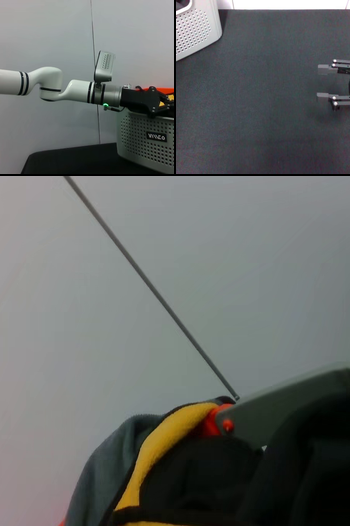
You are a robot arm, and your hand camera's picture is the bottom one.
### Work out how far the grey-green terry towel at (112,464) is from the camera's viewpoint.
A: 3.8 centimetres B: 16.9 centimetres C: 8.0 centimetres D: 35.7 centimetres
D

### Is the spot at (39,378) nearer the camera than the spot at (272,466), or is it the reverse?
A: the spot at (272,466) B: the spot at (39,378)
A

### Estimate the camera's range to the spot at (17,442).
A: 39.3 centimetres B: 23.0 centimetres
A

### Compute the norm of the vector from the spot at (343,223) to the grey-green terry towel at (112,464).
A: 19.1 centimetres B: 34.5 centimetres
B

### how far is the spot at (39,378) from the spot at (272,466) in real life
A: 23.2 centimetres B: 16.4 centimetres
A

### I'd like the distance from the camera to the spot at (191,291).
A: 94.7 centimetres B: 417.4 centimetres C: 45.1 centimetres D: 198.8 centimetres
C

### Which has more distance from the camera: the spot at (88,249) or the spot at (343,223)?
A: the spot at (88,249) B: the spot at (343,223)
B

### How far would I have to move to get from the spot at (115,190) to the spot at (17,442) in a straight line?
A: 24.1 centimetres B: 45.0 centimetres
A

